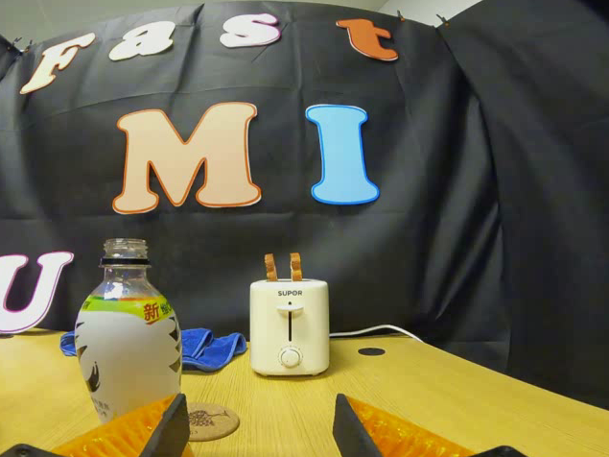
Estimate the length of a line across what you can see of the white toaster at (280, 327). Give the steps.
Actual size ~ 12.6 cm
Endpoints: (249, 327), (328, 327)
Size in the image = 328 - 249 = 79 px
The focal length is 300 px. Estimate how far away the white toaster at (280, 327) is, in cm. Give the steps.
Depth = focal length * actual size / size in the image = 300 * 12.6 / 79 = 47.8 cm
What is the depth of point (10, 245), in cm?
74.1
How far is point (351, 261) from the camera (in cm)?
72.1
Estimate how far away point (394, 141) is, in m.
0.71
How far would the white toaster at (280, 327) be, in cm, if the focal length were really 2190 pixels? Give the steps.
Depth = focal length * actual size / size in the image = 2190 * 12.6 / 79 = 349.3 cm
